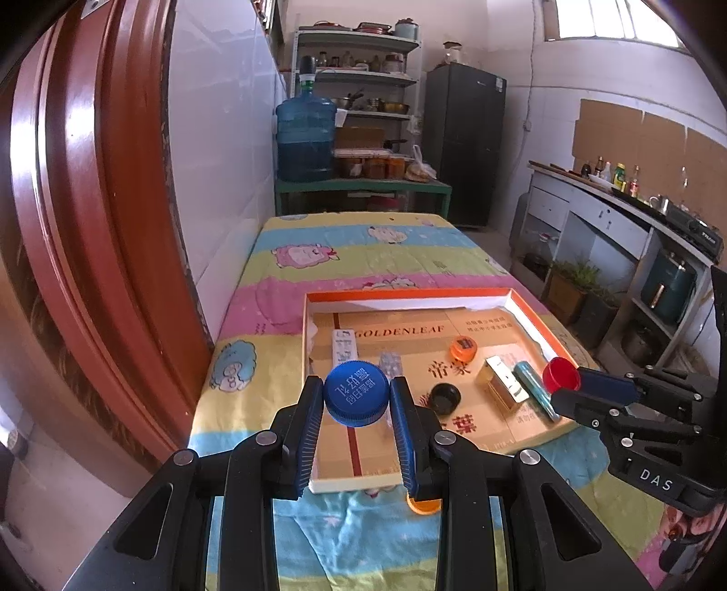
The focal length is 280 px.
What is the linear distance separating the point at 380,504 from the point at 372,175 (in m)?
1.290

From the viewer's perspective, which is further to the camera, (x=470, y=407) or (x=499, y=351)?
(x=499, y=351)

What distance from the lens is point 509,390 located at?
9.52 inches

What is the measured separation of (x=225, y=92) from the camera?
298 millimetres

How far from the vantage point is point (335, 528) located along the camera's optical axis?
156mm

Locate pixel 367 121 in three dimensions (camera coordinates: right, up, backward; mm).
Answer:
(80, 1630, -2002)

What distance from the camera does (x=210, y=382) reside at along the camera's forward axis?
25.9 centimetres

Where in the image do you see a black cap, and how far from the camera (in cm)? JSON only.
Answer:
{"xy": [444, 396], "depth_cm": 24.7}

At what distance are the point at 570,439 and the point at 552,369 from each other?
136 millimetres

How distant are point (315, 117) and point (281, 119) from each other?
0.143 meters

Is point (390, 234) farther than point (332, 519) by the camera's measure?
Yes

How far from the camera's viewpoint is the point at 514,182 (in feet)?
6.588

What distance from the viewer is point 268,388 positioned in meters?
0.259

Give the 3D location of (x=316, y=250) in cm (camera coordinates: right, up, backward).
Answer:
(-8.0, 11.8, -52.6)

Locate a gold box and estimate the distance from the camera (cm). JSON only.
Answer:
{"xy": [502, 381], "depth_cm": 25.1}

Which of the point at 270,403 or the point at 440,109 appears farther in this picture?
the point at 440,109

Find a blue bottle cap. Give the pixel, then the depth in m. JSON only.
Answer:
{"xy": [357, 393], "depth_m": 0.118}

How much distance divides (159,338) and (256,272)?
10.71 inches

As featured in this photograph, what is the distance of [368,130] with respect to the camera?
1132mm

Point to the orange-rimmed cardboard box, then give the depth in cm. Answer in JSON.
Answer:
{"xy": [409, 296], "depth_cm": 36.0}

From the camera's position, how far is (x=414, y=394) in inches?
10.15

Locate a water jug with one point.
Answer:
(306,141)
